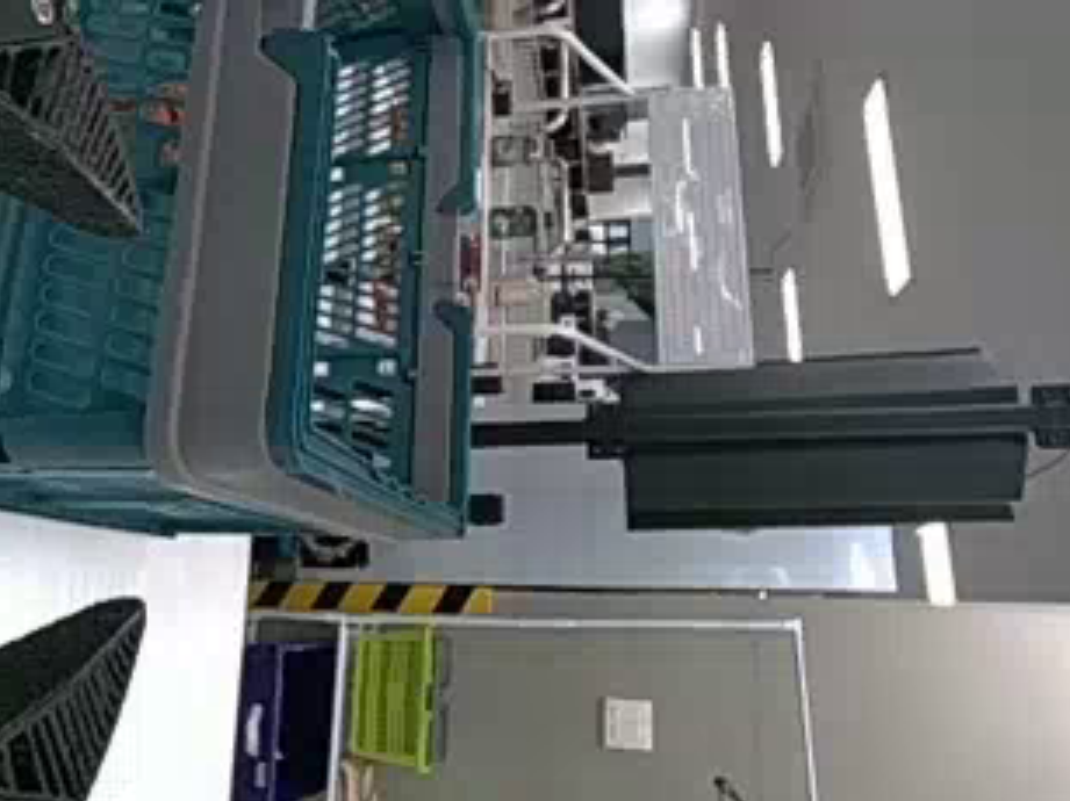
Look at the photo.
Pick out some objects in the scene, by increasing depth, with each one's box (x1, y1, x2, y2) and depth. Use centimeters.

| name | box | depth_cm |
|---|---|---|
| teal plastic crate | [150, 0, 477, 536] | 30.6 |
| lime green crate | [352, 627, 450, 773] | 185.0 |

